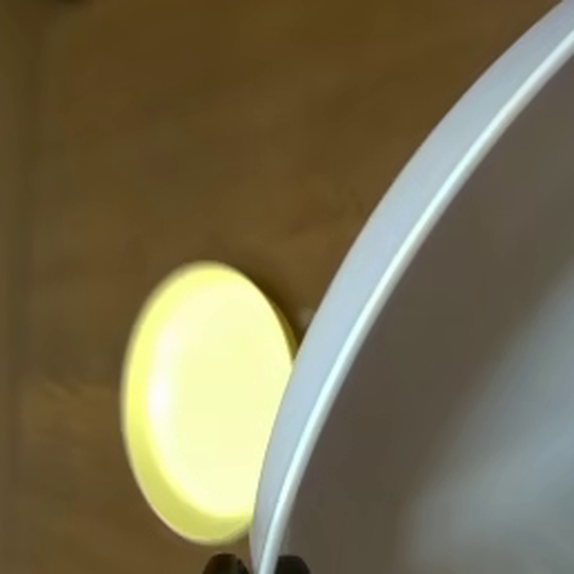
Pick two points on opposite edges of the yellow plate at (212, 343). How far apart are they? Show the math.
True size ≈ 18.2 cm
Edges: (166, 522), (232, 270)
Size in the image = √((232 - 166)² + (522 - 270)²) = 260 px
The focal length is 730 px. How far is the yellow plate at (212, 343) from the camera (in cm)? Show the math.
Distance = focal length · true size / size in the image = 730 · 18.2 / 260 = 51.1 cm
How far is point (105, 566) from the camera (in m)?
0.601
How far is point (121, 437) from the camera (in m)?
0.594
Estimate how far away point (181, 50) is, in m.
0.569
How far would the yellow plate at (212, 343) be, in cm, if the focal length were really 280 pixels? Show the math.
Distance = focal length · true size / size in the image = 280 · 18.2 / 260 = 19.6 cm
